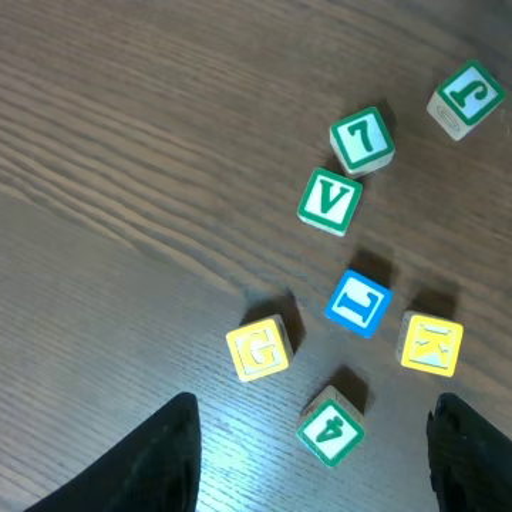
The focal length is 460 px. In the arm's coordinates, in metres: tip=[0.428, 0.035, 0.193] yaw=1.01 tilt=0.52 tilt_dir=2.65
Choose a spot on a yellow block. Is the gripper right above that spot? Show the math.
Yellow block: pixel (258, 340)
Going straight down, the gripper lands at: (320, 330)
Offset right in the picture: about -0.035 m
Offset up in the picture: about -0.004 m
Picture right, in the arm's axes = (cos(yaw), sin(yaw)) = (cos(1.01), sin(1.01)) = (0.532, 0.847)
Picture up, in the arm's axes = (-sin(yaw), cos(yaw)) = (-0.847, 0.532)
Move = offset right * picture right + offset up * picture up = -0.035 * (0.532, 0.847) + (-0.004) * (-0.847, 0.532) = (-0.015, -0.032) m
Goal = tip + move = (0.428, 0.035) + (-0.015, -0.032) = (0.413, 0.003) m
Length of the move = sqrt((-0.015)^2 + (-0.032)^2) = 0.035 m
Lined up (within 0.02 m)? 0.035 >= 0.02, so no
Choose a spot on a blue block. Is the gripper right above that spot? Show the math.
Blue block: pixel (359, 303)
Going straight down, the gripper lands at: (320, 330)
Offset right in the picture: about 0.023 m
Offset up in the picture: about 0.018 m
Picture right, in the arm's axes = (cos(yaw), sin(yaw)) = (cos(1.01), sin(1.01)) = (0.532, 0.847)
Picture up, in the arm's axes = (-sin(yaw), cos(yaw)) = (-0.847, 0.532)
Move = offset right * picture right + offset up * picture up = 0.023 * (0.532, 0.847) + 0.018 * (-0.847, 0.532) = (-0.003, 0.029) m
Goal = tip + move = (0.428, 0.035) + (-0.003, 0.029) = (0.425, 0.064) m
Length of the move = sqrt((-0.003)^2 + 0.029^2) = 0.029 m
Lined up (within 0.02 m)? 0.029 >= 0.02, so no
